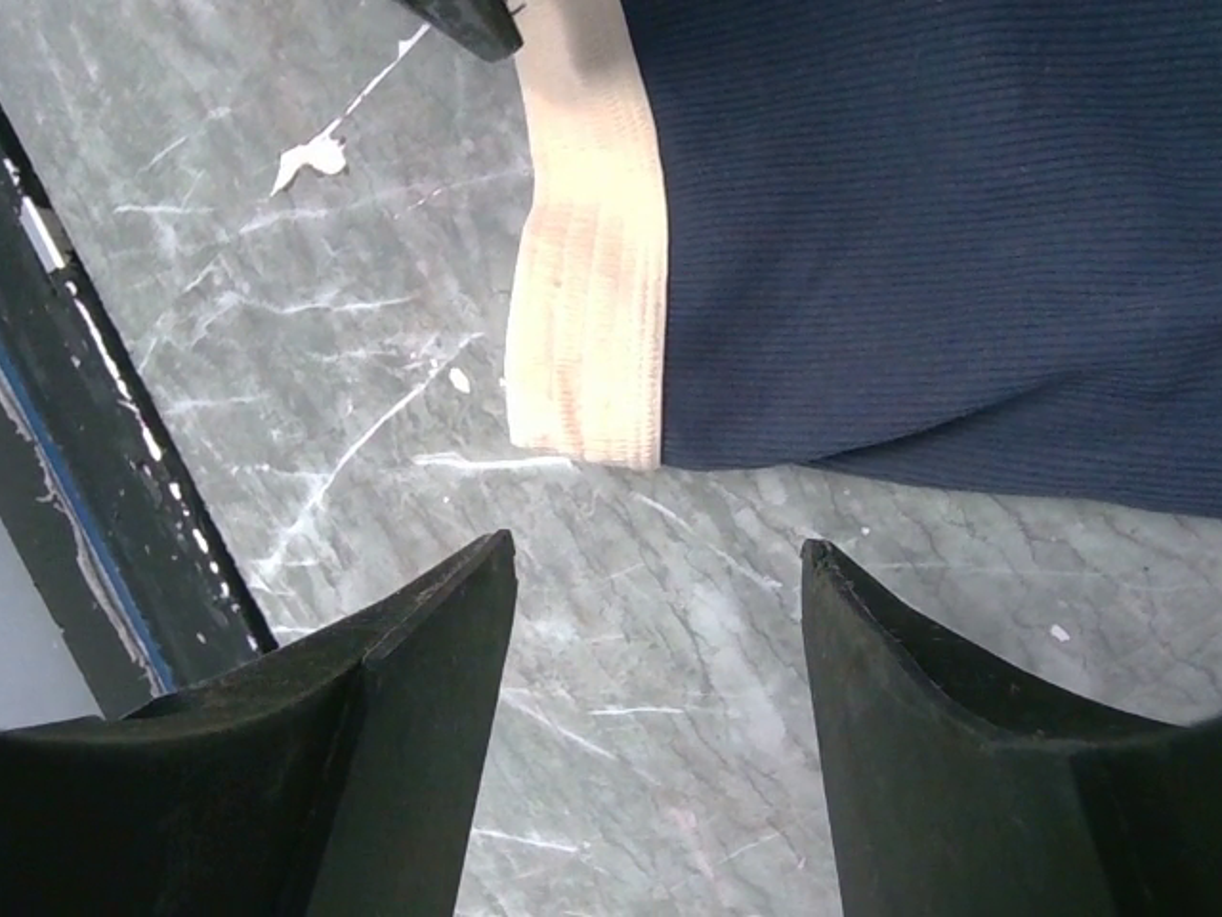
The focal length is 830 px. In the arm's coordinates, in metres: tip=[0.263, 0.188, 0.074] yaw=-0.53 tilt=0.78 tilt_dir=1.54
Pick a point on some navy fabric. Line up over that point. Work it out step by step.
Navy fabric: at (1075, 230)
Where the gripper would land: (774, 480)
Error right in the picture ≈ 0.064 m
Error up in the picture ≈ 0.059 m
Picture right, in the arm's axes = (cos(yaw), sin(yaw)) = (cos(-0.53), sin(-0.53)) = (0.863, -0.506)
Picture up, in the arm's axes = (-sin(yaw), cos(yaw)) = (0.506, 0.863)
Move = error right * picture right + error up * picture up = 0.064 * (0.863, -0.506) + 0.059 * (0.506, 0.863) = (0.085, 0.019) m
New position = tip + move = (0.263, 0.188) + (0.085, 0.019) = (0.348, 0.207) m
Distance to move = sqrt(0.085^2 + 0.019^2) = 0.087 m
Lined up before the move (within 0.02 m)? 0.087 >= 0.02, so no
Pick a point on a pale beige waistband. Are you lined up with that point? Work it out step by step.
Pale beige waistband: at (592, 258)
Where the gripper would land: (774, 480)
Error right in the picture ≈ -0.035 m
Error up in the picture ≈ 0.055 m
Picture right, in the arm's axes = (cos(yaw), sin(yaw)) = (cos(-0.53), sin(-0.53)) = (0.863, -0.506)
Picture up, in the arm's axes = (-sin(yaw), cos(yaw)) = (0.506, 0.863)
Move = error right * picture right + error up * picture up = -0.035 * (0.863, -0.506) + 0.055 * (0.506, 0.863) = (-0.002, 0.065) m
New position = tip + move = (0.263, 0.188) + (-0.002, 0.065) = (0.261, 0.253) m
Distance to move = sqrt((-0.002)^2 + 0.065^2) = 0.065 m
Lined up (within 0.02 m)? 0.065 >= 0.02, so no
